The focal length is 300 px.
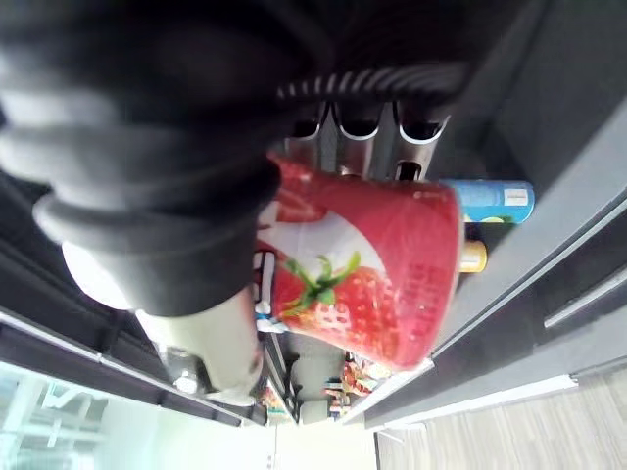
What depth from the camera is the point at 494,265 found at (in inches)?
19.44

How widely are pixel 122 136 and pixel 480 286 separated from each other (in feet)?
1.964

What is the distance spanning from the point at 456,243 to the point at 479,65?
4.5cm

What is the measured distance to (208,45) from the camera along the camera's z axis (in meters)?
0.042

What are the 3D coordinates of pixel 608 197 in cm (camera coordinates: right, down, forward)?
(33.1, -5.4, 32.0)

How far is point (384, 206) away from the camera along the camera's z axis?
0.090 meters

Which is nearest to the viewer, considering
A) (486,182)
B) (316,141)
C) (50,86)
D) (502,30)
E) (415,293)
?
(50,86)

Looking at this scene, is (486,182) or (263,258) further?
(486,182)

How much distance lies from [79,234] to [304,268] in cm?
5.5

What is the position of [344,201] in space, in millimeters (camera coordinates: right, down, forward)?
(12, -14, 93)

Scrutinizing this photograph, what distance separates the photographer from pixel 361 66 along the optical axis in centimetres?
6.7

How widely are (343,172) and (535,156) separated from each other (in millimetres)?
419

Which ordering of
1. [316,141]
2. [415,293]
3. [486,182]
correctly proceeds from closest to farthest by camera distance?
[415,293] → [316,141] → [486,182]

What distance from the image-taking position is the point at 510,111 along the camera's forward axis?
0.457 metres

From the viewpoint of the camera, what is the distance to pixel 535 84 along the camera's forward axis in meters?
0.412

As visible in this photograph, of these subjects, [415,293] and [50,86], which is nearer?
[50,86]

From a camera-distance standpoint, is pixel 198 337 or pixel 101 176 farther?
pixel 198 337

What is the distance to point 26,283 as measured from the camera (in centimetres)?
53.6

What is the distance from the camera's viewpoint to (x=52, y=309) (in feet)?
1.975

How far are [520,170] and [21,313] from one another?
86.8 cm

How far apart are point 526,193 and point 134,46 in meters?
0.502

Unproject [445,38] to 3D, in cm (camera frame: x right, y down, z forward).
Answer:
(3.0, -4.5, 6.3)

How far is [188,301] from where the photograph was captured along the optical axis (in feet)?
0.216
